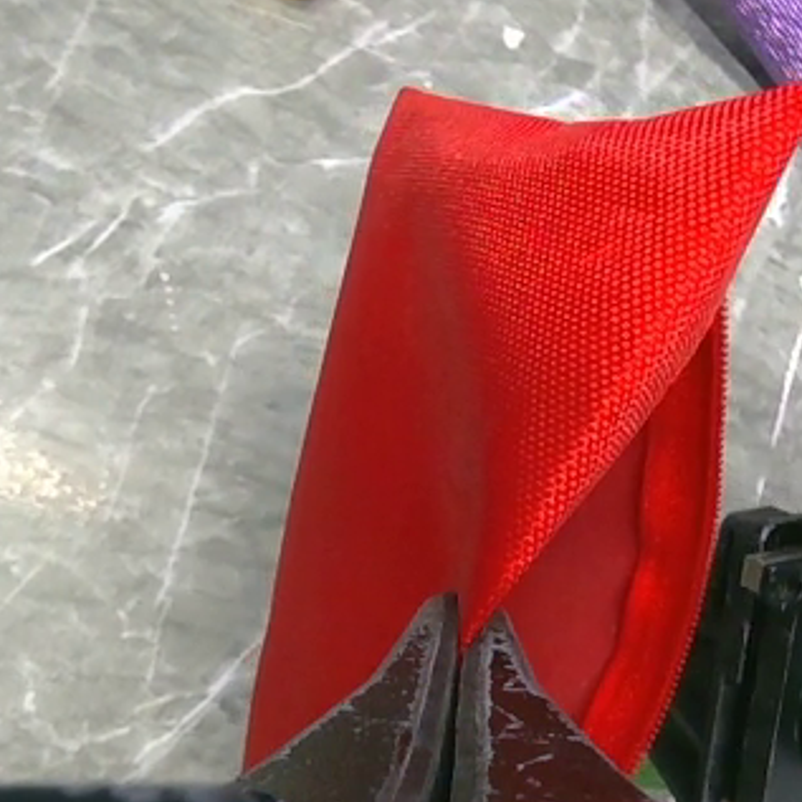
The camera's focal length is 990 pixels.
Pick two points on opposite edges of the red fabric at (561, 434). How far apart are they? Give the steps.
Actual span: about 8.0 cm
Edges: (321, 379), (720, 471)
Apparent span = sqrt((720 - 321)^2 + (471 - 379)^2) = 409 px
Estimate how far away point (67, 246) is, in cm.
31.5
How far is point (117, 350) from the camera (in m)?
0.318
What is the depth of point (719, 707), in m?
0.295
